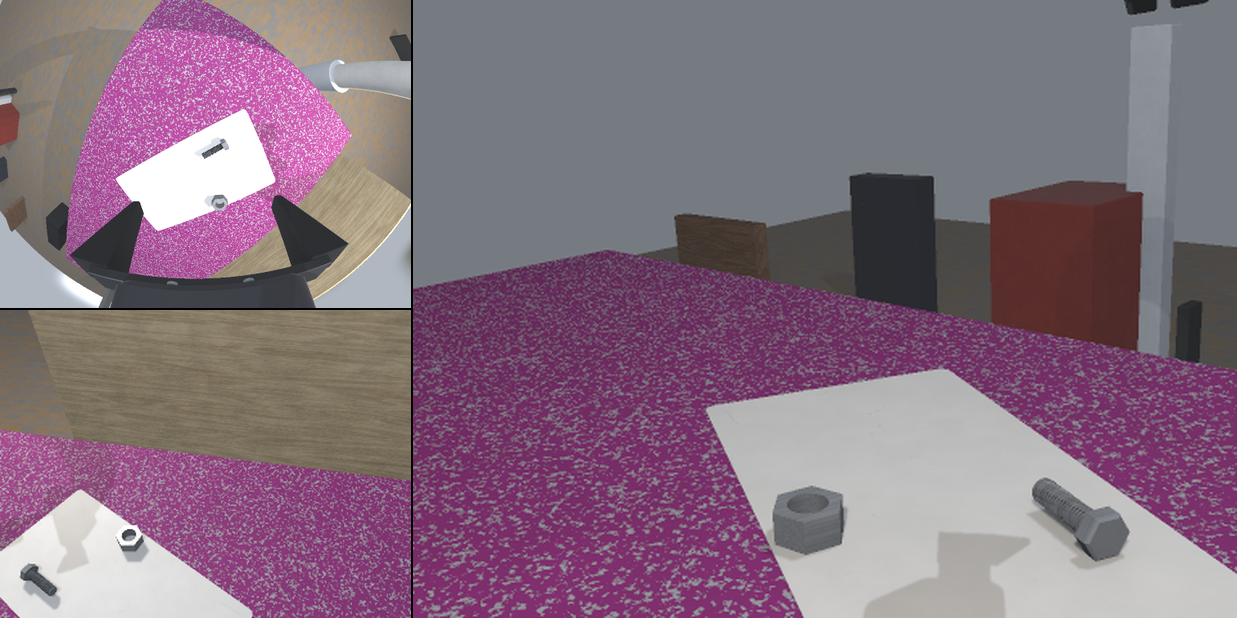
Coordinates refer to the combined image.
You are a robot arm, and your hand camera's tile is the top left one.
(1) is the nut at (219, 206) on the gripper's right side
Solution: Yep
(2) Project the fingertip-to-nut at (219, 206) vector onto the approach axis: how long is it? [cm]
Solution: 24.8 centimetres
(3) What distance along the pointing axis separates the jaws from the bolt at (215, 149)? [cm]
Solution: 25.5 centimetres
